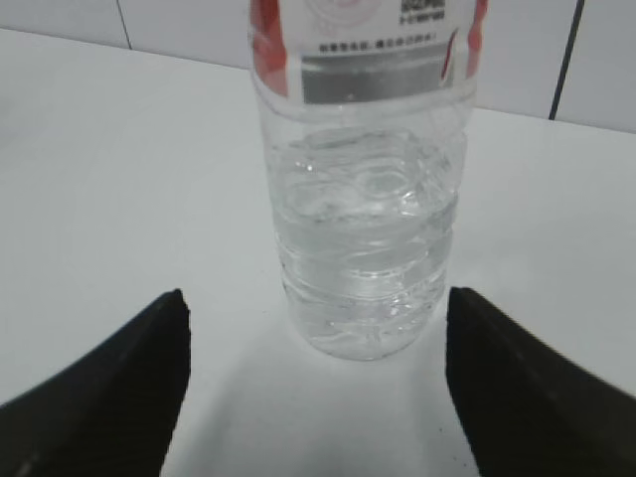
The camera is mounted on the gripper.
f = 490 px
Measured from the camera, the closer of the spot at pixel (x=437, y=331) and the spot at pixel (x=603, y=242) is the spot at pixel (x=437, y=331).
In camera coordinates, the spot at pixel (x=200, y=327) has a depth of 205 millimeters.
The nearer to the camera, of the spot at pixel (x=611, y=431) and the spot at pixel (x=549, y=327), is the spot at pixel (x=611, y=431).
Going straight from the spot at pixel (x=603, y=242) to the spot at pixel (x=208, y=367) covers 189 millimeters.
From the viewpoint of this photo, the spot at pixel (x=208, y=367) is 189 millimeters away.
